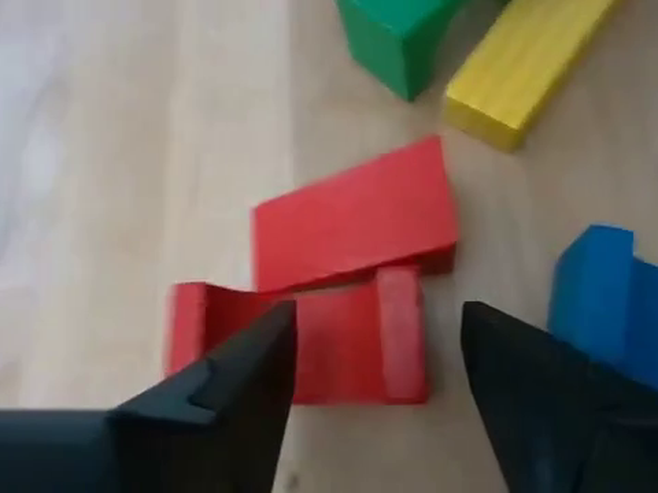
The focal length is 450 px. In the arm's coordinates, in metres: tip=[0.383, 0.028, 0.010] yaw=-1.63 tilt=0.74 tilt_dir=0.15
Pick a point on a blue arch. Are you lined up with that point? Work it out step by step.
Blue arch: at (640, 322)
Spot straight below the gripper: (382, 328)
Gap right in the picture ≈ 0.058 m
Gap up in the picture ≈ -0.002 m
Picture right, in the arm's axes = (cos(yaw), sin(yaw)) = (cos(-1.63), sin(-1.63)) = (-0.059, -0.998)
Picture up, in the arm's axes = (-sin(yaw), cos(yaw)) = (0.998, -0.059)
Move = gap right * picture right + gap up * picture up = 0.058 * (-0.059, -0.998) + (-0.002) * (0.998, -0.059) = (-0.005, -0.058) m
New position = tip + move = (0.383, 0.028) + (-0.005, -0.058) = (0.378, -0.030) m
Distance to move = sqrt((-0.005)^2 + (-0.058)^2) = 0.058 m
Lined up (within 0.02 m)? 0.058 >= 0.02, so no
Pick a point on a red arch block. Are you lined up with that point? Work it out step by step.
Red arch block: at (337, 341)
Spot straight below the gripper: (382, 328)
Gap right in the picture ≈ -0.012 m
Gap up in the picture ≈ -0.003 m
Picture right, in the arm's axes = (cos(yaw), sin(yaw)) = (cos(-1.63), sin(-1.63)) = (-0.059, -0.998)
Picture up, in the arm's axes = (-sin(yaw), cos(yaw)) = (0.998, -0.059)
Move = gap right * picture right + gap up * picture up = -0.012 * (-0.059, -0.998) + (-0.003) * (0.998, -0.059) = (-0.002, 0.012) m
New position = tip + move = (0.383, 0.028) + (-0.002, 0.012) = (0.381, 0.040) m
Distance to move = sqrt((-0.002)^2 + 0.012^2) = 0.012 m
Lined up (within 0.02 m)? 0.012 < 0.02, so yes
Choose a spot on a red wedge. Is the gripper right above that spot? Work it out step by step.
Red wedge: at (358, 218)
Spot straight below the gripper: (382, 328)
Gap right in the picture ≈ -0.005 m
Gap up in the picture ≈ 0.028 m
Picture right, in the arm's axes = (cos(yaw), sin(yaw)) = (cos(-1.63), sin(-1.63)) = (-0.059, -0.998)
Picture up, in the arm's axes = (-sin(yaw), cos(yaw)) = (0.998, -0.059)
Move = gap right * picture right + gap up * picture up = -0.005 * (-0.059, -0.998) + 0.028 * (0.998, -0.059) = (0.028, 0.003) m
New position = tip + move = (0.383, 0.028) + (0.028, 0.003) = (0.411, 0.031) m
Distance to move = sqrt(0.028^2 + 0.003^2) = 0.028 m
Lined up (within 0.02 m)? 0.028 >= 0.02, so no
